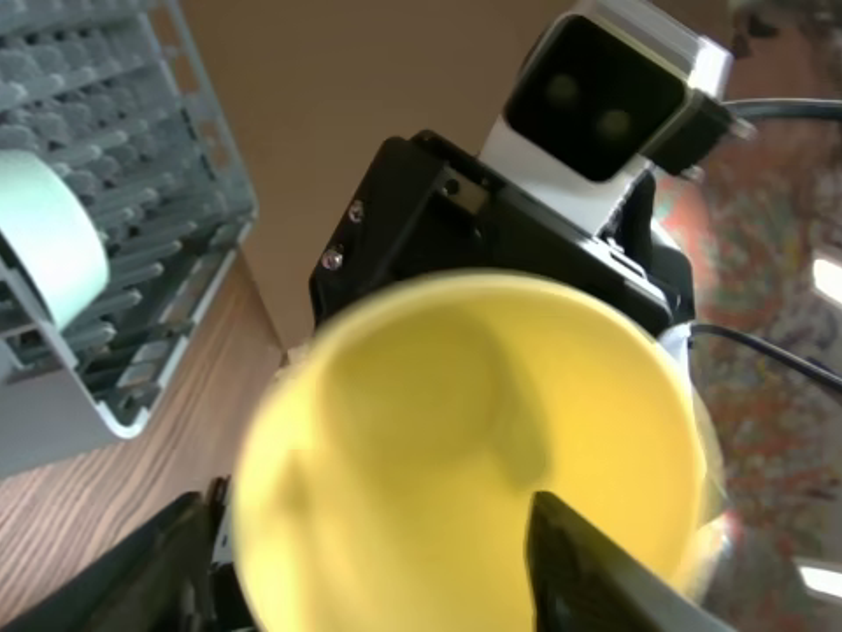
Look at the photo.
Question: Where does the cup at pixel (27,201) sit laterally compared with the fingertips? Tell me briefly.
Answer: Close to 0.184 meters to the left.

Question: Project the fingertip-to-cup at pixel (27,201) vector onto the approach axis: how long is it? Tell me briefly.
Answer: Something like 0.227 meters.

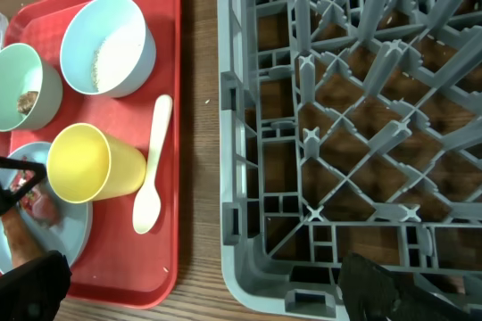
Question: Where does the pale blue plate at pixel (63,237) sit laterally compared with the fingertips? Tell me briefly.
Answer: Close to 0.177 meters to the left.

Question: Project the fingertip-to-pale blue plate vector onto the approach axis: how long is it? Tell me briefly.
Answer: Something like 0.218 meters.

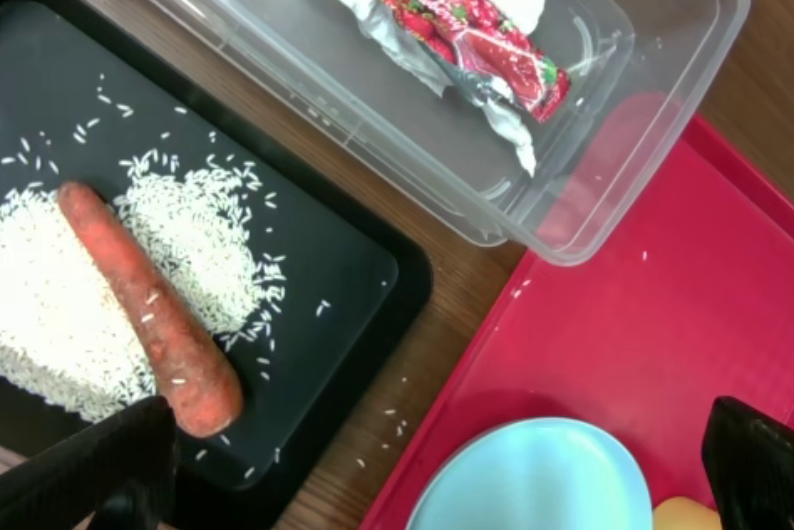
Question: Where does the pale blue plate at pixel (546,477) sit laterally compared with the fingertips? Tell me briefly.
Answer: Close to 0.070 meters to the right.

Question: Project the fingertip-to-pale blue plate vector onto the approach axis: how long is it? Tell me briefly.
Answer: Something like 0.189 meters.

